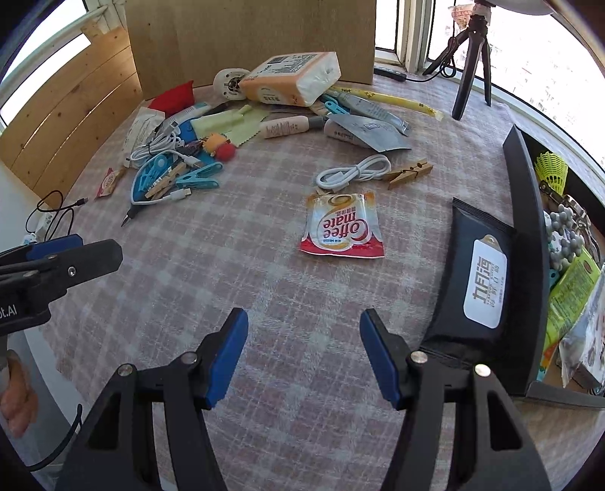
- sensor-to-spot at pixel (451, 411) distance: 11.4 cm
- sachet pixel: (342, 230)
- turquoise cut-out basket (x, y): not in this picture
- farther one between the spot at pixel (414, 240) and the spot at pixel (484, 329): the spot at pixel (414, 240)
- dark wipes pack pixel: (480, 280)
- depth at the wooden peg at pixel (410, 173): 19.0 cm
